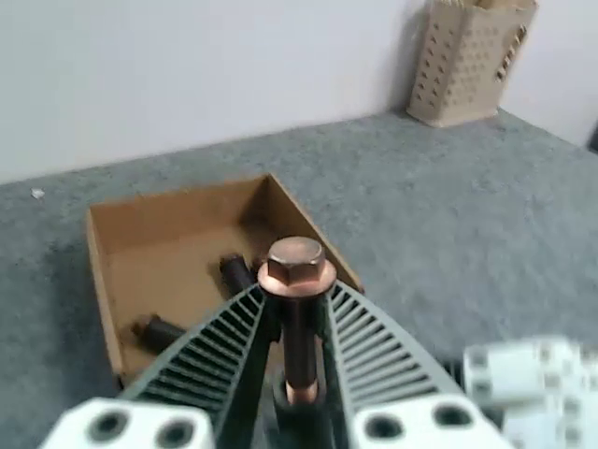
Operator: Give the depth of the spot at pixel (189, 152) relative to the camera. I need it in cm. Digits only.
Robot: 48.0
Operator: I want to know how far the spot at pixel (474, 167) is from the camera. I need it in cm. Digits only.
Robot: 52.1
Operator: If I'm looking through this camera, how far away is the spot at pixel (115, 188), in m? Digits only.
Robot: 0.413
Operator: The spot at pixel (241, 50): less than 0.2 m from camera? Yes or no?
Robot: no
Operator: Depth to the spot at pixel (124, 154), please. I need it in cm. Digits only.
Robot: 45.6
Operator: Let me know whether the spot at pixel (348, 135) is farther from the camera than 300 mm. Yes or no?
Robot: yes
